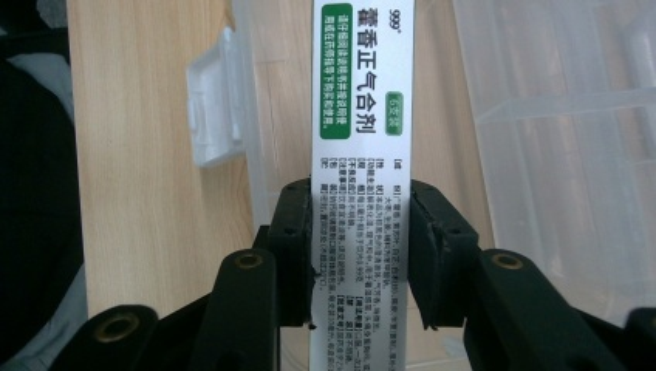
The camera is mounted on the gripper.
depth reading for the spot at pixel (376, 325): 95 millimetres.
closer to viewer the spot at pixel (404, 279) vs the white latch at (214, 99): The spot at pixel (404, 279).
farther object (the spot at pixel (403, 47) | the spot at pixel (113, 172)): The spot at pixel (113, 172).
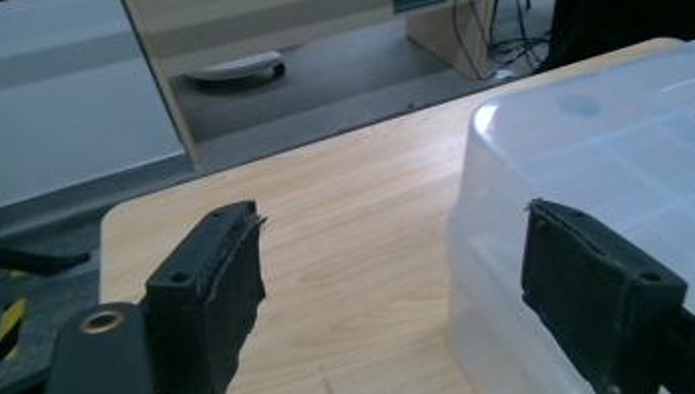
depth reading for the worktop at (354, 226): 400 millimetres.
closer to viewer the spot at pixel (376, 376) vs the spot at pixel (442, 212): The spot at pixel (376, 376).
farther object (the spot at pixel (35, 312) | the spot at pixel (161, 306)): The spot at pixel (35, 312).
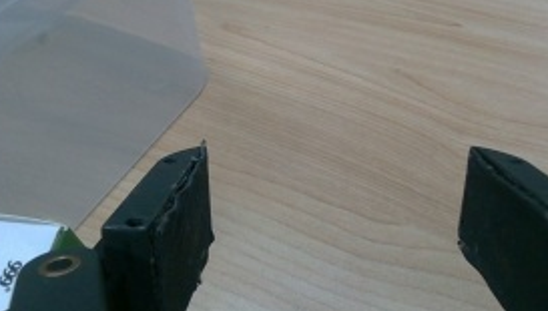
depth reading for the spot at pixel (388, 141): 217 millimetres.
closer to viewer the spot at pixel (113, 245) vs the spot at pixel (207, 77): The spot at pixel (113, 245).
farther object (the spot at pixel (394, 81) | the spot at pixel (97, 3)): The spot at pixel (394, 81).
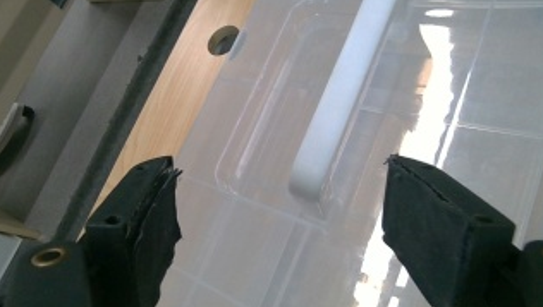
depth reading for the handle at (347, 84): 136 millimetres.
closer to viewer the spot at pixel (66, 21) vs the spot at pixel (88, 136): The spot at pixel (88, 136).
farther object (the spot at pixel (476, 213) | the spot at pixel (69, 60)): The spot at pixel (69, 60).
